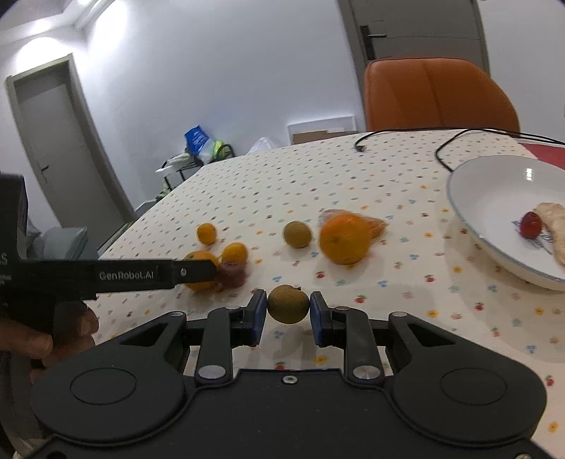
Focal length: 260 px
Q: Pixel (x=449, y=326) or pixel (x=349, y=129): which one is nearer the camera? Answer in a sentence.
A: I'd say pixel (x=449, y=326).
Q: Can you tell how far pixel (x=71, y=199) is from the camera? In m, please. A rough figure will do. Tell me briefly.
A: Approximately 1.9 metres.
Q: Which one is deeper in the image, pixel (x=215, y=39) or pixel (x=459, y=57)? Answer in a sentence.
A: Pixel (x=215, y=39) sits farther back.
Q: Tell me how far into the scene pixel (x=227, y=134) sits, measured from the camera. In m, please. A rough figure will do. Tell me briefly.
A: 1.9 metres or so.
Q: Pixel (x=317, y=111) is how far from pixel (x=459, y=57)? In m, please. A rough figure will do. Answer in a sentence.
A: I get 1.0 metres.
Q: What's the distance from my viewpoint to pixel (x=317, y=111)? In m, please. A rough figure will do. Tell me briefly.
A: 1.6 metres.
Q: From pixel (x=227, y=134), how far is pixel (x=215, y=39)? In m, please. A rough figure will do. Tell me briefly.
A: 0.8 metres
